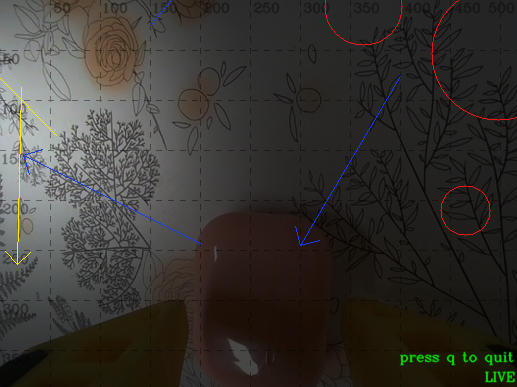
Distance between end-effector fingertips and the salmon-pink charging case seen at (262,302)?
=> 5 mm
